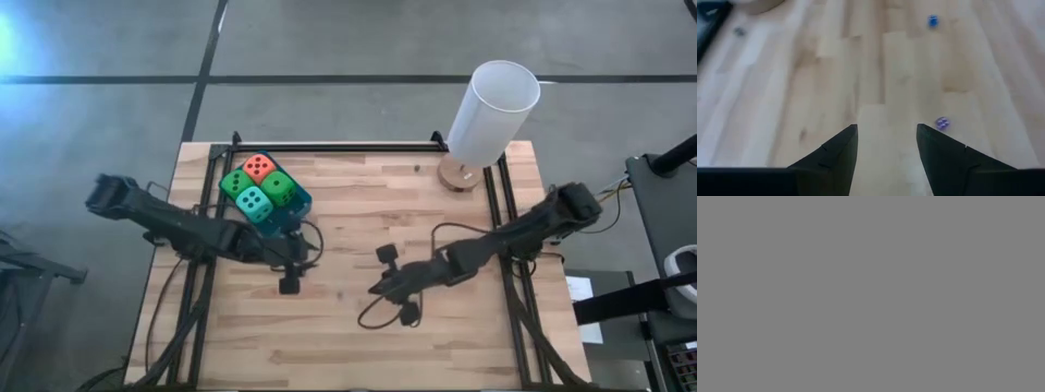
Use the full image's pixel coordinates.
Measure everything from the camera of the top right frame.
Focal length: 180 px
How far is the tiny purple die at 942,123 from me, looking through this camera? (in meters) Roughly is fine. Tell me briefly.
Roughly 0.24m from the viewpoint.
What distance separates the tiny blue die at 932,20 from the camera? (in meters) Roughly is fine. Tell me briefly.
Close to 0.33m.
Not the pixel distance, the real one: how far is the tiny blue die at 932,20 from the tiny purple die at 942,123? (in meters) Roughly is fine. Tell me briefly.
Roughly 0.20m.
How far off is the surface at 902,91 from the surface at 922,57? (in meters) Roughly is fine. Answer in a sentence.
It's about 0.08m.
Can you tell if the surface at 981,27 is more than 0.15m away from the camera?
yes
